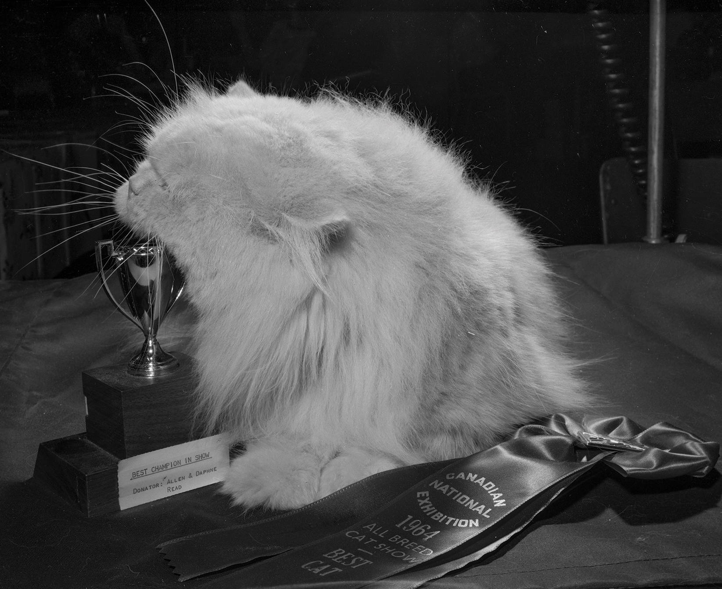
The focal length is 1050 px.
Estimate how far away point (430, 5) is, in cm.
139.4
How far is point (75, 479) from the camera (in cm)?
86.8
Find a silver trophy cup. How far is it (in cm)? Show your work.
Pixel: (143, 295)
Endpoints: (130, 245), (162, 373)
Apparent size = √((162 − 130)² + (373 − 245)²) = 132 px
Real size ≈ 11.5 cm
Distance from the camera = focal length × real size / apparent size = 1050 × 11.5 / 132 = 91.5 cm
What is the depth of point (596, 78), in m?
1.44
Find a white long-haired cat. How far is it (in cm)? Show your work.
Pixel: (346, 291)
Endpoints: (159, 118), (498, 435)
Apparent size = √((498 − 159)² + (435 − 118)²) = 464 px
Real size ≈ 38.8 cm
Distance from the camera = focal length × real size / apparent size = 1050 × 38.8 / 464 = 87.8 cm
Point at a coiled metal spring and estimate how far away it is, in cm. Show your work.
Pixel: (620, 98)
Endpoints: (593, 4), (644, 196)
Apparent size = √((644 − 593)² + (196 − 4)²) = 199 px
Real size ≈ 27.3 cm
Distance from the camera = focal length × real size / apparent size = 1050 × 27.3 / 199 = 144.0 cm
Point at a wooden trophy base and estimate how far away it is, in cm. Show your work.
Pixel: (117, 432)
Endpoints: (55, 490), (193, 361)
Apparent size = √((193 − 55)² + (490 − 361)²) = 189 px
Real size ≈ 16.0 cm
Distance from the camera = focal length × real size / apparent size = 1050 × 16.0 / 189 = 88.9 cm
